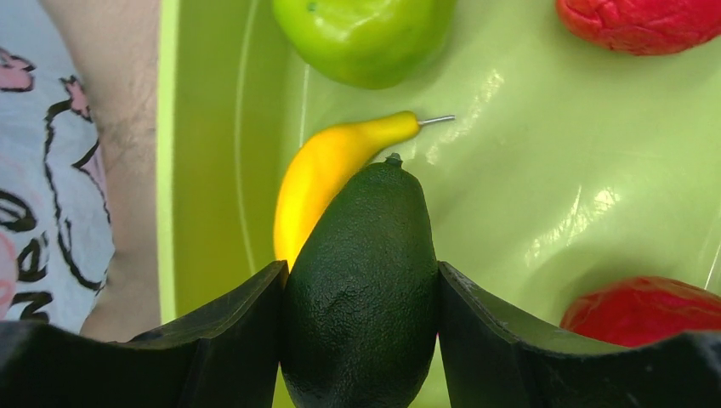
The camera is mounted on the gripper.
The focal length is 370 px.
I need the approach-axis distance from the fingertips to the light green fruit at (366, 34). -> about 60 mm
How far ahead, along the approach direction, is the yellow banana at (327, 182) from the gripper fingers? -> about 56 mm
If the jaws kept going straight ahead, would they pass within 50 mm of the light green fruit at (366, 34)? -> no
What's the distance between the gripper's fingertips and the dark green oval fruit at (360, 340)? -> about 44 mm
